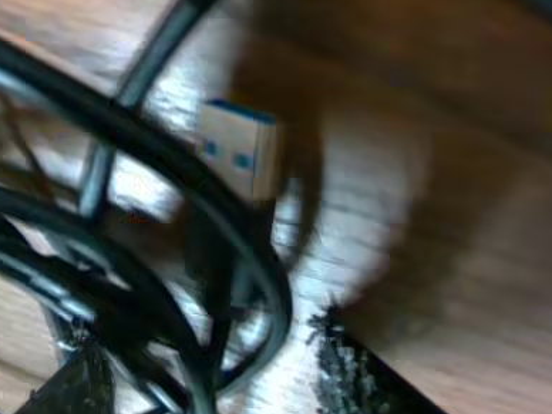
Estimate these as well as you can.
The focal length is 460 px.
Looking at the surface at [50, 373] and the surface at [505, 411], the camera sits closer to the surface at [505, 411].
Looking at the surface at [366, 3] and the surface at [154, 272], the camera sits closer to the surface at [366, 3].
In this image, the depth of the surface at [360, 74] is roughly 0.068 m.
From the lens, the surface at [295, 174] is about 0.078 m away.
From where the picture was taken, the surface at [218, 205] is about 0.076 m away.
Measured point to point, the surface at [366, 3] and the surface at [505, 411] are 0.086 m apart.
